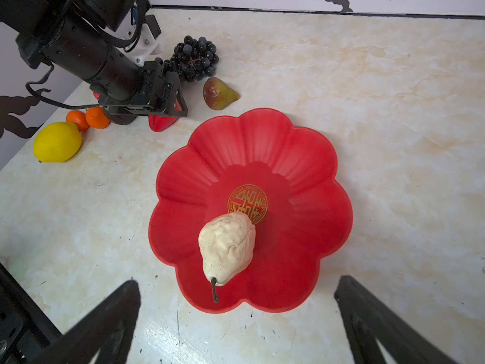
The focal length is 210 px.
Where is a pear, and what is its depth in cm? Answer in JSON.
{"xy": [220, 94], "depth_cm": 36.8}
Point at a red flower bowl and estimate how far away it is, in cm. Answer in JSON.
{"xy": [257, 166], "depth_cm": 33.0}
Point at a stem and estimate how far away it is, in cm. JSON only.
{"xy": [216, 299], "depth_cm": 19.0}
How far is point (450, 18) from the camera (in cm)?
39.1
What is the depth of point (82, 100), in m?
0.52
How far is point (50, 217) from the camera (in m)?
0.38
